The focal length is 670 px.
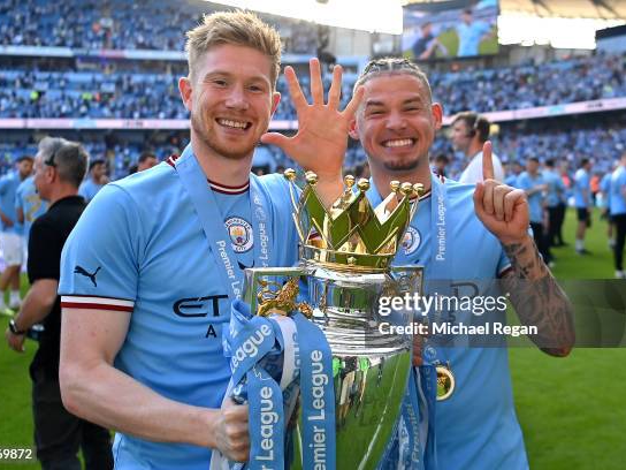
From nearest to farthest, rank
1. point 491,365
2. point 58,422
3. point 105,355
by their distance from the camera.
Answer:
point 105,355
point 491,365
point 58,422

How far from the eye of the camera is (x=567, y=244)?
14.1 meters

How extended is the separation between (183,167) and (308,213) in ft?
1.69

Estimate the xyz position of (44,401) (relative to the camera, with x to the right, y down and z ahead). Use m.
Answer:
(-1.24, 0.77, 3.06)

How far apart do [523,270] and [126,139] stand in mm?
40247

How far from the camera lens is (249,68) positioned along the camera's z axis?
156 cm

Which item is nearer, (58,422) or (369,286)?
(369,286)

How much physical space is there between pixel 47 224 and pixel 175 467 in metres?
2.06

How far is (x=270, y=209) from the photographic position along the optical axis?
5.53 feet

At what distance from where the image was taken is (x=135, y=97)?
38.5 meters

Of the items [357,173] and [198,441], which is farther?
[357,173]

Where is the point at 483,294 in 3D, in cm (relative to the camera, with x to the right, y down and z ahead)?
(44, 15, 173)

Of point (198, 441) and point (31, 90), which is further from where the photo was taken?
point (31, 90)

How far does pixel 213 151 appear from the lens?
5.32 ft

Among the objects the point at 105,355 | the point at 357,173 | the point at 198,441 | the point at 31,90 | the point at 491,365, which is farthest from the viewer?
the point at 31,90

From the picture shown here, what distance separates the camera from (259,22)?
163 centimetres

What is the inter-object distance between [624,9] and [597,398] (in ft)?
146

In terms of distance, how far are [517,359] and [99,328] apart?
5.34 m

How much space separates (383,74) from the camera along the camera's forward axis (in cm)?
189

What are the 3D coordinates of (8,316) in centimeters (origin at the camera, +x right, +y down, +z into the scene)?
(-358, 95, 779)

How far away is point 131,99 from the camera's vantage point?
1510 inches

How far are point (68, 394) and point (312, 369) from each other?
1.72ft

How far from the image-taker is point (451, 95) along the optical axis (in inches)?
1568
